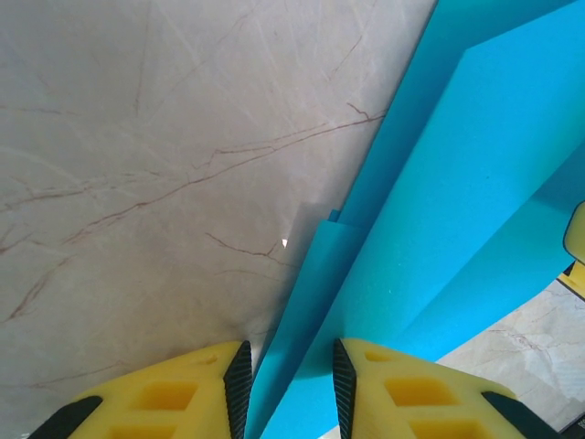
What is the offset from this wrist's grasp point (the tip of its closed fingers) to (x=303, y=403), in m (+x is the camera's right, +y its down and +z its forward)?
(0.004, 0.017, 0.010)

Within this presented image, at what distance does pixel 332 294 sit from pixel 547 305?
15.9cm

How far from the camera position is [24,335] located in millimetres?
64

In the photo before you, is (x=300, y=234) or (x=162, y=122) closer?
(x=162, y=122)

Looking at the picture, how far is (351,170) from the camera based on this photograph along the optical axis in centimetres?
8.8

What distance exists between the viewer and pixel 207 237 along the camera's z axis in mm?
75

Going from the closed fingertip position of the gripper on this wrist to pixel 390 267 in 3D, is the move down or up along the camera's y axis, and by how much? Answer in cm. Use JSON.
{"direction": "up", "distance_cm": 2.3}

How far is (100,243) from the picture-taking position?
65 millimetres

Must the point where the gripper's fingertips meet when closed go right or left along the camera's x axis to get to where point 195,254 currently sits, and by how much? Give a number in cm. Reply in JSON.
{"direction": "left", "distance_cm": 2.0}

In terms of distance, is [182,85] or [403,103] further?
[403,103]

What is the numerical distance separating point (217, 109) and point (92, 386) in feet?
0.20

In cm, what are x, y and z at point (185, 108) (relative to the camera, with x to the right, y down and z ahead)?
(-1.8, -2.0, 6.4)

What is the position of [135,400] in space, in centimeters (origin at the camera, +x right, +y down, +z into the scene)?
(-2.7, 3.2, 6.3)

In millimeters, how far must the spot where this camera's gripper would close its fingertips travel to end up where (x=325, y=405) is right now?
27

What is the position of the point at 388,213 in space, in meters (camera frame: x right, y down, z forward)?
(0.024, -0.002, 0.086)

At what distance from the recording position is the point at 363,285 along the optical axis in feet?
0.30

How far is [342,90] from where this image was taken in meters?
0.08

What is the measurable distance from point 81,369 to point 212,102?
0.06 m

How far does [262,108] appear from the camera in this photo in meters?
0.07

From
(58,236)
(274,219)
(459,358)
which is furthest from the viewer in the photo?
(459,358)

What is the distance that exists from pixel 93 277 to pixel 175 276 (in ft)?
0.05

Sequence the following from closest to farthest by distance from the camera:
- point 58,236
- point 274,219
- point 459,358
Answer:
point 58,236
point 274,219
point 459,358

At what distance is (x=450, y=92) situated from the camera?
0.263 feet

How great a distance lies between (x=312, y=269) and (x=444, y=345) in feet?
0.26

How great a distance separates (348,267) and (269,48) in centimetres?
5.4

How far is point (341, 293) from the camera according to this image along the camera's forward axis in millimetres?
89
